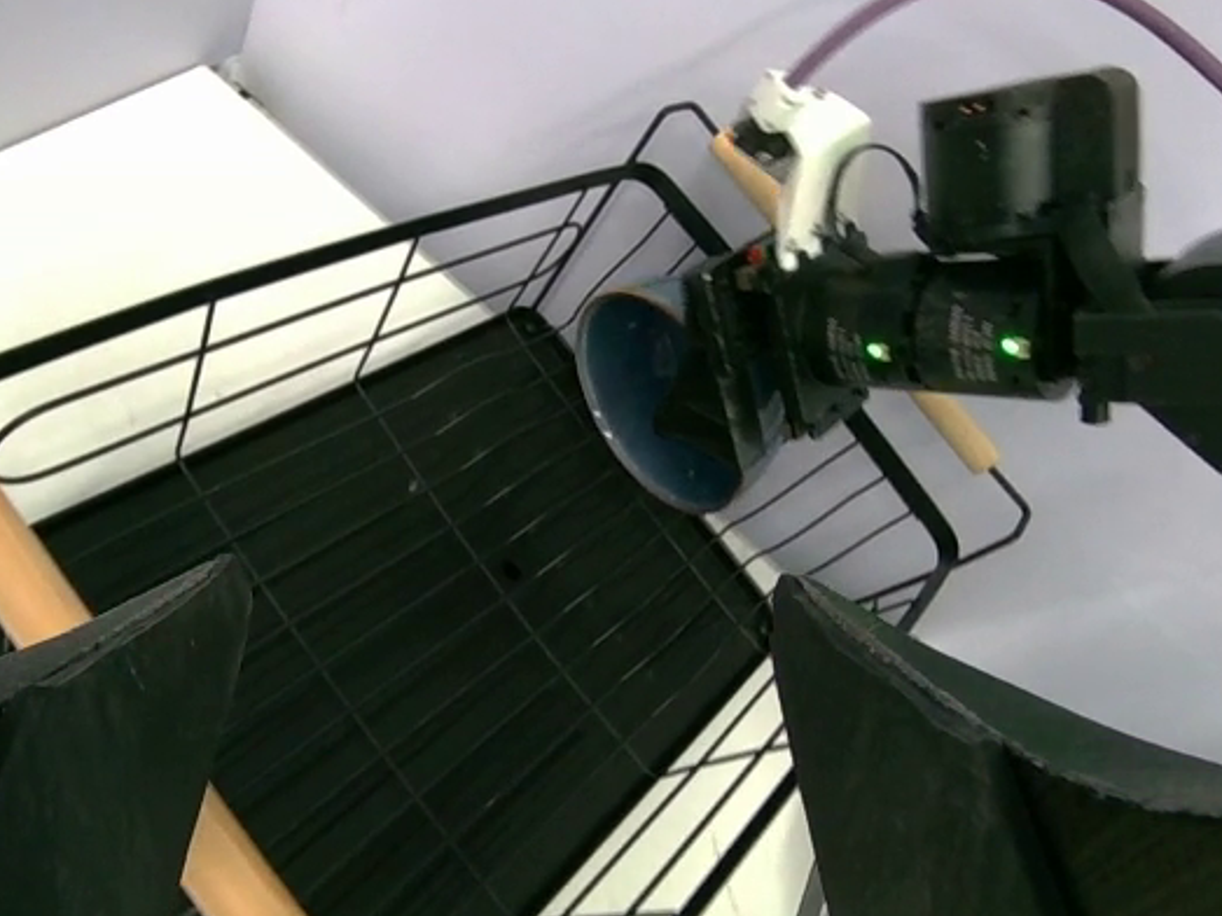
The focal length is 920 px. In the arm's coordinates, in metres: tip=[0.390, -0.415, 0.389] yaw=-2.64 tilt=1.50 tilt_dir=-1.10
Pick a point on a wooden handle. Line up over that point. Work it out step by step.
Wooden handle: at (232, 884)
Spot straight below the gripper: (167, 910)
Offset right in the image ≈ -0.011 m, ignoring height (the point only appears right of the landing spot because of the viewpoint)
Offset up in the image ≈ -0.024 m, ignoring height (the point only appears above the landing spot because of the viewpoint)
Image right, in the arm's axes = (cos(yaw), sin(yaw)) = (cos(-2.64), sin(-2.64)) = (-0.877, -0.481)
Image up, in the arm's axes = (-sin(yaw), cos(yaw)) = (0.481, -0.877)
Move = offset right × image right + offset up × image up = -0.011 × (-0.877, -0.481) + (-0.024) × (0.481, -0.877) = (-0.002, 0.026) m
Goal = tip + move = (0.390, -0.415) + (-0.002, 0.026) = (0.388, -0.389) m
Distance to move = √((-0.002)² + 0.026²) = 0.026 m
Lined up to begin with (within 0.02 m)? 0.026 ≥ 0.02, so no
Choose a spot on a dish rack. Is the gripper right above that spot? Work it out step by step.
Dish rack: at (503, 755)
Spot straight below the gripper: (167, 910)
Offset right in the image ≈ 0.154 m
Offset up in the image ≈ 0.092 m
Image right, in the arm's axes = (cos(yaw), sin(yaw)) = (cos(-2.64), sin(-2.64)) = (-0.877, -0.481)
Image up, in the arm's axes = (-sin(yaw), cos(yaw)) = (0.481, -0.877)
Move = offset right × image right + offset up × image up = 0.154 × (-0.877, -0.481) + 0.092 × (0.481, -0.877) = (-0.091, -0.155) m
Goal = tip + move = (0.390, -0.415) + (-0.091, -0.155) = (0.299, -0.570) m
Distance to move = √((-0.091)² + (-0.155)²) = 0.180 m
Lined up (within 0.02 m)? 0.180 ≥ 0.02, so no
